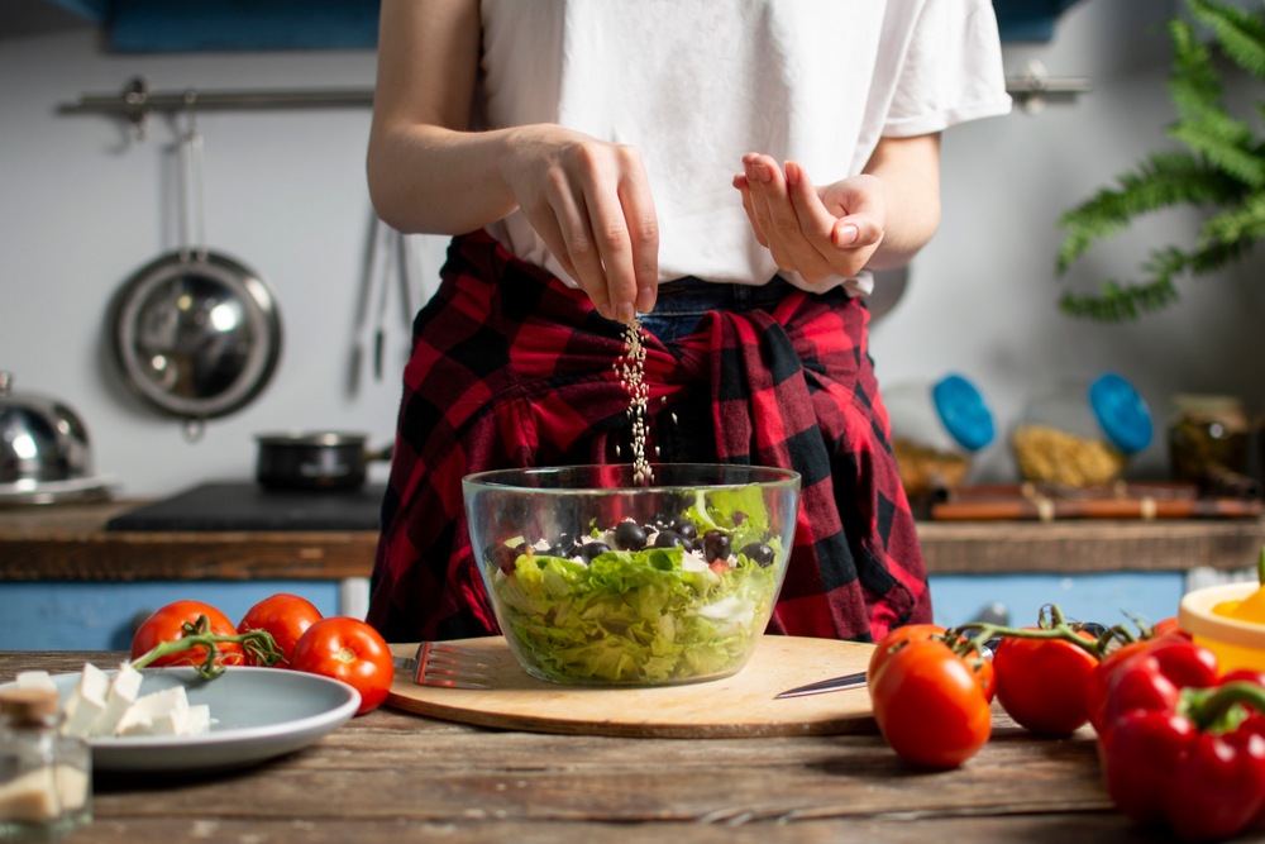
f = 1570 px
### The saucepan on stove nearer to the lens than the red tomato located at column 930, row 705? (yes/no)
No.

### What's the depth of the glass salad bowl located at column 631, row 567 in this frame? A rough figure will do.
Roughly 3 feet.

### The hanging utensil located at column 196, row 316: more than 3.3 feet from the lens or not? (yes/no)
Yes.

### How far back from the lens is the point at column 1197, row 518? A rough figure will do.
Roughly 6 feet.

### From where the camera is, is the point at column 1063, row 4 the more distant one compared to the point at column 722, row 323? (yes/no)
Yes.

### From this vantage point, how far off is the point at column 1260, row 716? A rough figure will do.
The camera is 3 feet from the point at column 1260, row 716.

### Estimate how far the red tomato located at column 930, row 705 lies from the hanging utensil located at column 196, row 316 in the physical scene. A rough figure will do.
Best guess: 5 feet.

